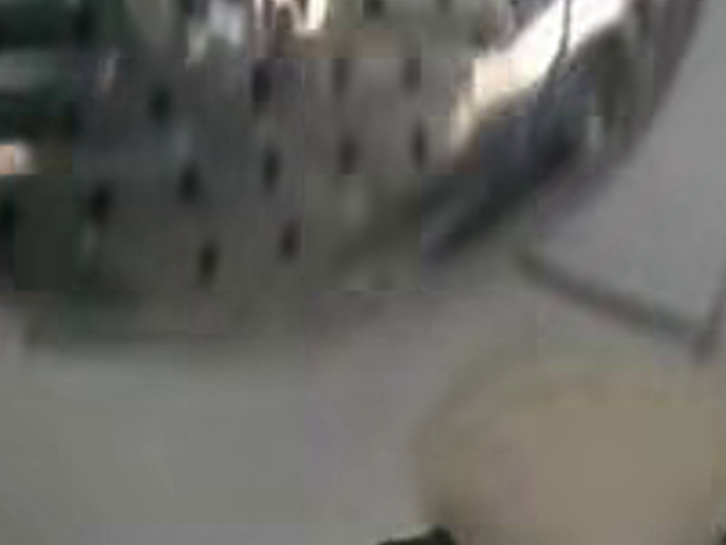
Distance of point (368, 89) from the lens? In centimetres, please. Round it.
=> 35
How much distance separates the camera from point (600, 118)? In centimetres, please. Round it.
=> 33
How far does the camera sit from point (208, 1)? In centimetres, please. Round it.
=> 34
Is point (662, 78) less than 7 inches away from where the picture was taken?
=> Nope.
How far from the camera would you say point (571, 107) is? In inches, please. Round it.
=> 13
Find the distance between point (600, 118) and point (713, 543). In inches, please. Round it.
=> 6
